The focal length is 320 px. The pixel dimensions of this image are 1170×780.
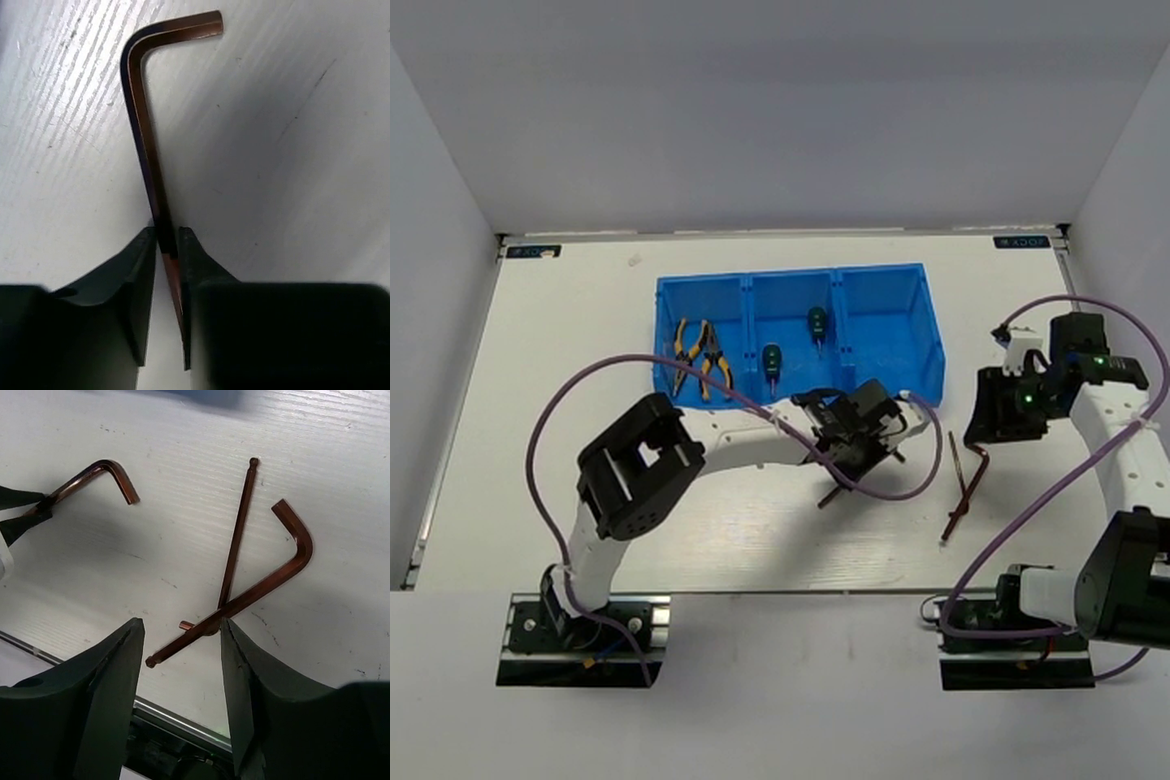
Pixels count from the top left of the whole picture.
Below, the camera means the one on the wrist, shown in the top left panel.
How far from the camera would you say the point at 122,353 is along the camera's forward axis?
0.236 ft

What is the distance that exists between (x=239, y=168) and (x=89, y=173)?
0.065m

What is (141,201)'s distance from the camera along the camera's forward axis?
5.61 inches

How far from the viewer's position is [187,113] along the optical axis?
12.9cm

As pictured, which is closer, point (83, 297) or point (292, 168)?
point (83, 297)

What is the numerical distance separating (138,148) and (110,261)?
2.08 inches

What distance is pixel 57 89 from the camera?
123 millimetres

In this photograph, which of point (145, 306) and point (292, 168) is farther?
point (292, 168)

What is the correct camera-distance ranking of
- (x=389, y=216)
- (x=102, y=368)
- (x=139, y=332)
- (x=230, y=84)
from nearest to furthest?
(x=102, y=368) → (x=139, y=332) → (x=230, y=84) → (x=389, y=216)

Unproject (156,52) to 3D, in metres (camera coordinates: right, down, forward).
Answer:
(-0.015, -0.054, 0.120)

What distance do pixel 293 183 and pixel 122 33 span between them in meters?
0.094

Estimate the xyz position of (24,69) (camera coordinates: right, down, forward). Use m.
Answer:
(-0.066, -0.048, 0.119)

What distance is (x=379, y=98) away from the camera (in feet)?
0.435

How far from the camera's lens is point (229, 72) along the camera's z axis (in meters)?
0.125

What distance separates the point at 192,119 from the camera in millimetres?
131

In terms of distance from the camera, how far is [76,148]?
0.132 m

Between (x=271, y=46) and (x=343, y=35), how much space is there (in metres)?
0.027
